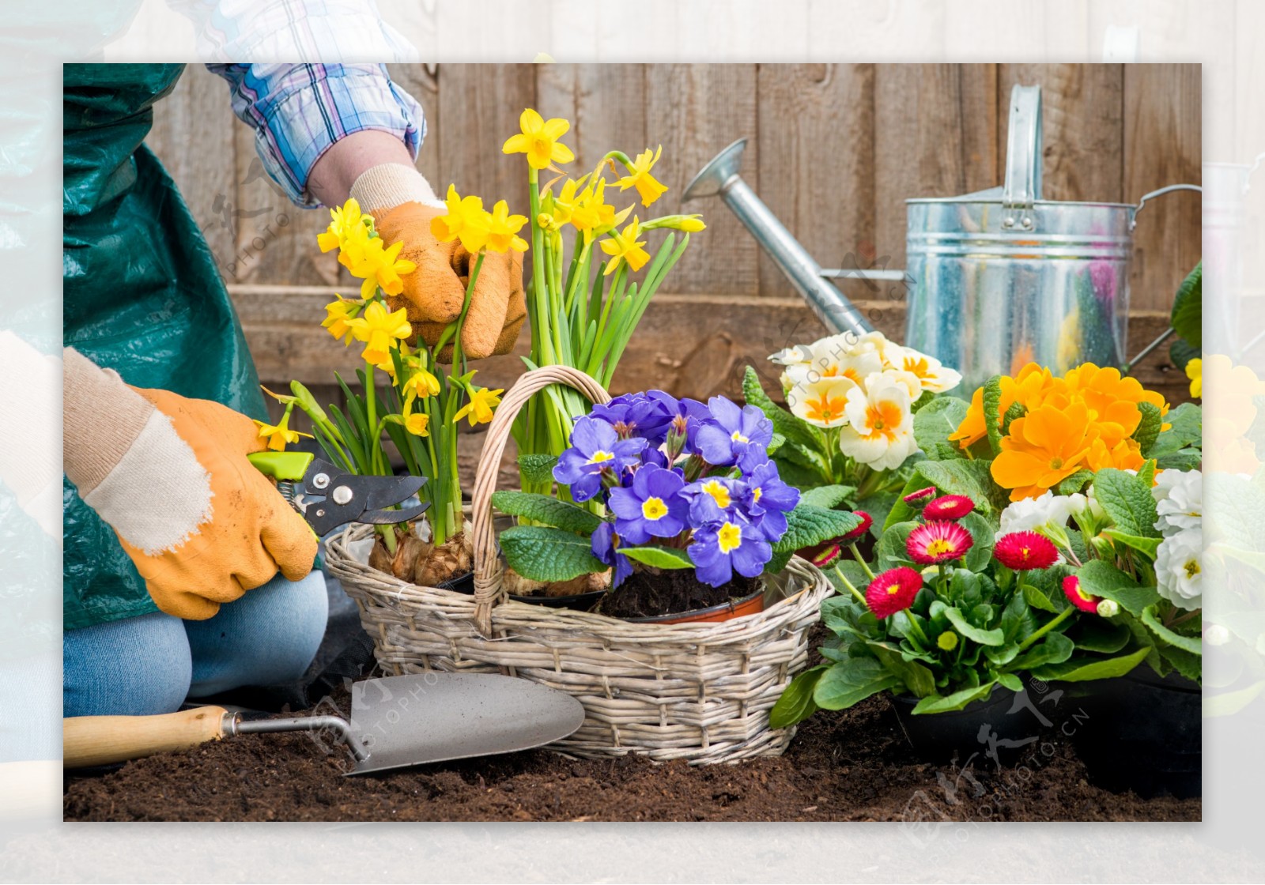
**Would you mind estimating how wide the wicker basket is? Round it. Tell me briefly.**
I'd estimate 29 cm.

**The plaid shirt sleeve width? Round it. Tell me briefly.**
About 13 cm across.

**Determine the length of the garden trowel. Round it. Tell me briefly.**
around 33 cm

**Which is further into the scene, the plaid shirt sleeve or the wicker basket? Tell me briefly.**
My answer is the plaid shirt sleeve.

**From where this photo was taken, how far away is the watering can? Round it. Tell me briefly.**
The watering can sits about 130 cm away.

